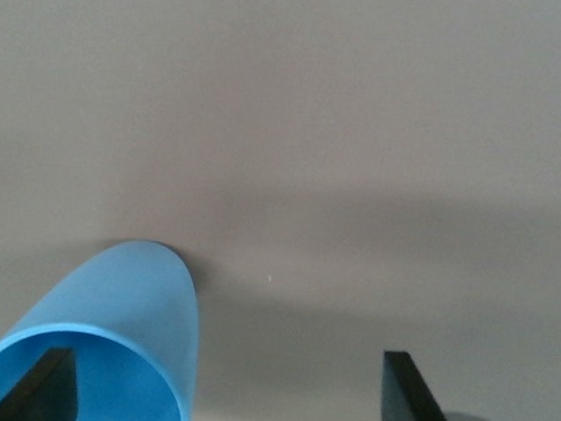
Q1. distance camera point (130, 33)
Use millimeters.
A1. 244 mm or so.

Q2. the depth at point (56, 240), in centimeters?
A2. 27.7 cm or so.

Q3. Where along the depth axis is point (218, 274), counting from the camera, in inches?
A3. 11.2 in or so.

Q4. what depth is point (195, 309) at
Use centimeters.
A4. Its depth is about 25.7 cm.

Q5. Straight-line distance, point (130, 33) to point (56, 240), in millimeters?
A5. It's about 116 mm.

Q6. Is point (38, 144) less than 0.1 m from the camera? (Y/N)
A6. N

